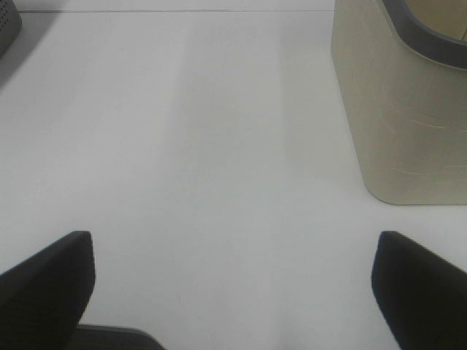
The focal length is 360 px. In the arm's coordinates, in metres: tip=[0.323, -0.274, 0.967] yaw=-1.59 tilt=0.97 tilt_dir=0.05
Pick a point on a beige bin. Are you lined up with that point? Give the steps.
Beige bin: pixel (394, 117)
Spot straight below the gripper: below the picture
Offset right in the picture ≈ 0.133 m
Offset up in the picture ≈ 0.171 m
Picture right, in the arm's axes = (cos(yaw), sin(yaw)) = (cos(-1.59), sin(-1.59)) = (-0.019, -1.000)
Picture up, in the arm's axes = (-sin(yaw), cos(yaw)) = (1.000, -0.019)
Move = offset right × picture right + offset up × picture up = 0.133 × (-0.019, -1.000) + 0.171 × (1.000, -0.019) = (0.168, -0.136) m
New position = tip + move = (0.323, -0.274) + (0.168, -0.136) = (0.491, -0.410) m
Distance to move = √(0.168² + (-0.136)²) = 0.216 m
Lined up (within 0.02 m)? 0.216 ≥ 0.02, so no
